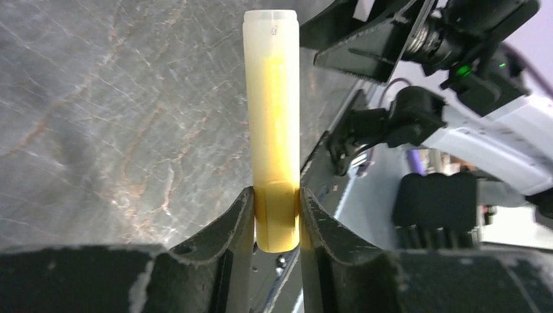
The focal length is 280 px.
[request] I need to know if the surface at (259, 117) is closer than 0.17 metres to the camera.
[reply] Yep
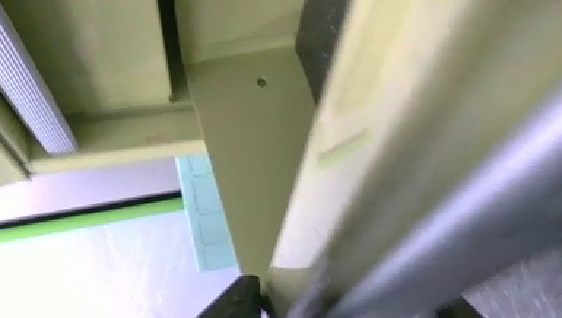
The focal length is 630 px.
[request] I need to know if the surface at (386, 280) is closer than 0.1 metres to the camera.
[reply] Yep
